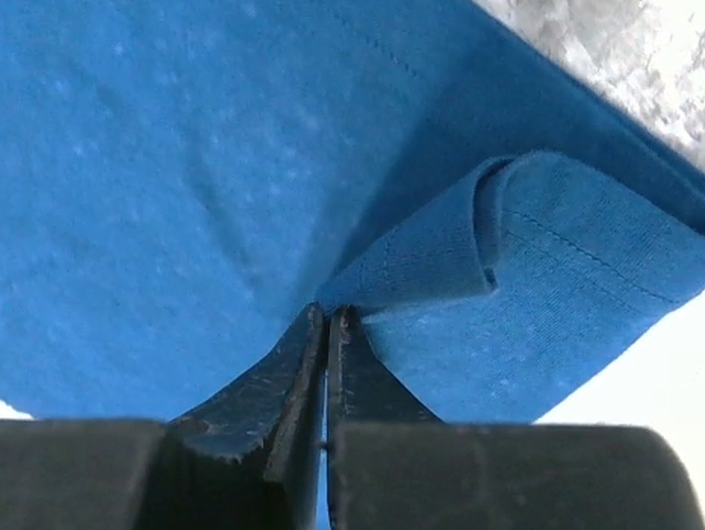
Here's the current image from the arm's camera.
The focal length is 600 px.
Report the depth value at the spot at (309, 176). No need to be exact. about 16 centimetres
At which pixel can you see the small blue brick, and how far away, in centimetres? This photo doesn't show any small blue brick.
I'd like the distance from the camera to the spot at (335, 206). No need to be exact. about 17 centimetres
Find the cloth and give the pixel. (159, 112)
